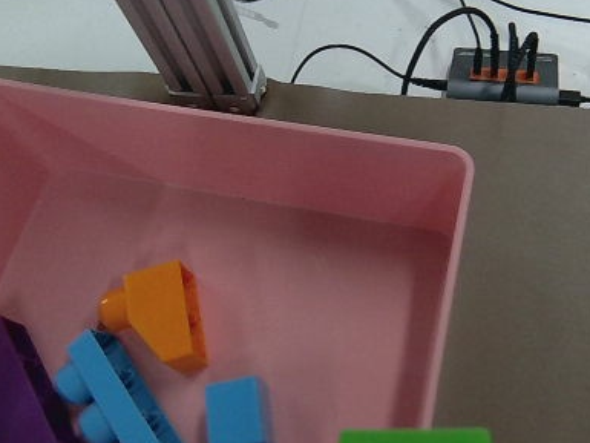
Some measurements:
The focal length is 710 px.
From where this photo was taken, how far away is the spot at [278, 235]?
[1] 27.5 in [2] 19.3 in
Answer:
2
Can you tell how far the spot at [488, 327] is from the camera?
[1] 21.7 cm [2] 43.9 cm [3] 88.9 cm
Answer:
2
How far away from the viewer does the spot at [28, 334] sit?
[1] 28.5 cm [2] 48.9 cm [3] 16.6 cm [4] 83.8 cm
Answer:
2
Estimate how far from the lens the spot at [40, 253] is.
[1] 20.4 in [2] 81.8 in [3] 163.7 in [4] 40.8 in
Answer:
1
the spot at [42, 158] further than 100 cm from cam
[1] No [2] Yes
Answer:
1
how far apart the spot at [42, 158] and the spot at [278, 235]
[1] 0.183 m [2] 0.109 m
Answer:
1
